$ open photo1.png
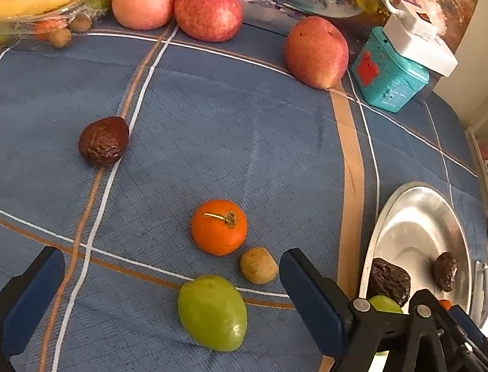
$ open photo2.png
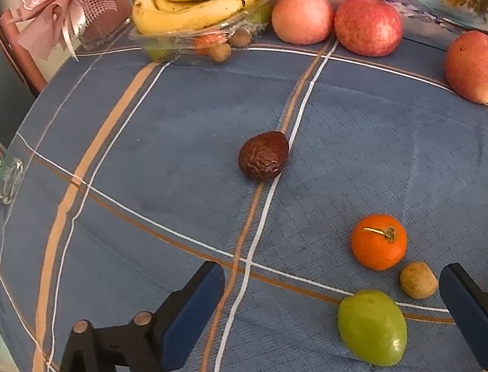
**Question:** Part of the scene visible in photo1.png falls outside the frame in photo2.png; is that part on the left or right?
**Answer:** right

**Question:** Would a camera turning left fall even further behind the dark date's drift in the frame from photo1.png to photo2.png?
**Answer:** yes

